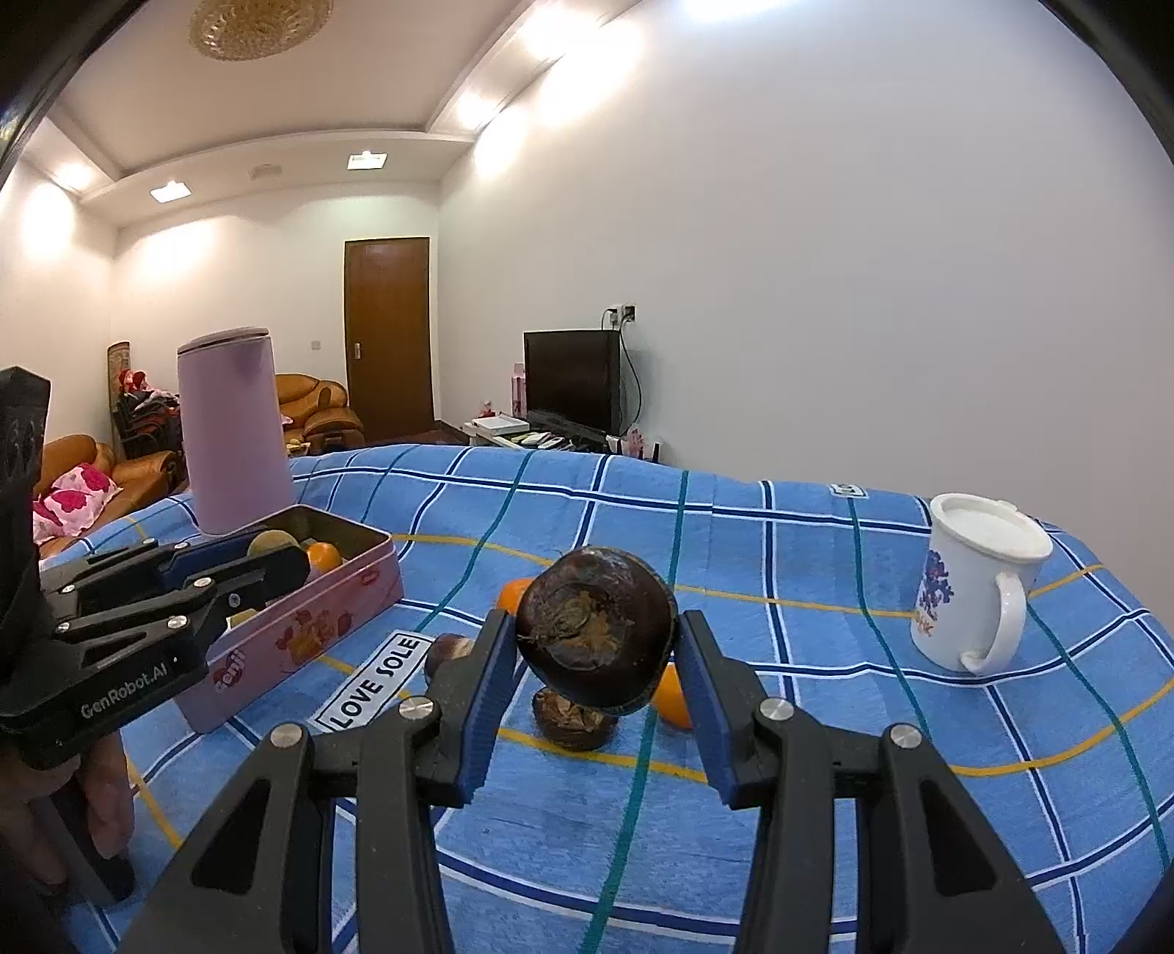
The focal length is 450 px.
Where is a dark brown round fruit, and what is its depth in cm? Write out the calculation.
Location: (596, 621)
Endpoints: (567, 699), (625, 552)
Size in the image = √((625 − 567)² + (699 − 552)²) = 158 px
Physical size ≈ 4.2 cm
Distance = focal length × physical size ÷ size in the image = 450 × 4.2 ÷ 158 = 12.0 cm
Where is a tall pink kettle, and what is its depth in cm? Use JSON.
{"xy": [234, 445], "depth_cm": 36.1}
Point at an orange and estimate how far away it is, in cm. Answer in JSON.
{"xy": [666, 700], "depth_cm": 20.4}
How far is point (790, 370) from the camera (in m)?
1.262
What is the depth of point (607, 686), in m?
0.107
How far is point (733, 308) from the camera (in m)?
1.379
